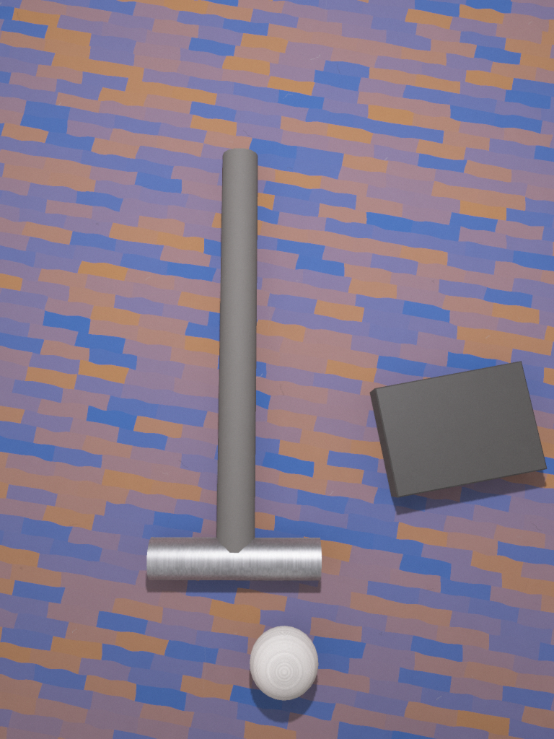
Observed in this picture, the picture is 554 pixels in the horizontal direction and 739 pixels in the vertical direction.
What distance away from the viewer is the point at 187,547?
444 millimetres

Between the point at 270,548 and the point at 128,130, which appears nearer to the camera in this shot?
the point at 270,548

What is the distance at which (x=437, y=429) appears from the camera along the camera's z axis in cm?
45.1

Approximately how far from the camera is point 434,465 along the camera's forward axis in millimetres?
448

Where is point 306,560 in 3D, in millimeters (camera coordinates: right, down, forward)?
(19, 120, 440)

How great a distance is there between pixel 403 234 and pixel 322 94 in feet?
0.398

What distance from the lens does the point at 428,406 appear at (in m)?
0.454

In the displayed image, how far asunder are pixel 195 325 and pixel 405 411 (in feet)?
0.513

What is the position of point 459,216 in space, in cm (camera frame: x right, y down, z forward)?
(13.1, -11.0, 50.0)

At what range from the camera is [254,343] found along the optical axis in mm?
469

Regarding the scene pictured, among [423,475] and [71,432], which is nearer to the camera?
[423,475]

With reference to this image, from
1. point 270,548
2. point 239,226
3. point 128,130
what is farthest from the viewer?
point 128,130

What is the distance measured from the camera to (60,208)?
1.640ft

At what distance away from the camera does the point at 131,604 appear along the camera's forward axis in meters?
0.461

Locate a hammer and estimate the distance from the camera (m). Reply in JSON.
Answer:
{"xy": [236, 418], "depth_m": 0.453}

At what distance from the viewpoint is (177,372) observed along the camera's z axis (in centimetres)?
48.3

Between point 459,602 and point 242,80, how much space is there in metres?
0.398

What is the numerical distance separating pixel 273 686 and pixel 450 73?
439 mm
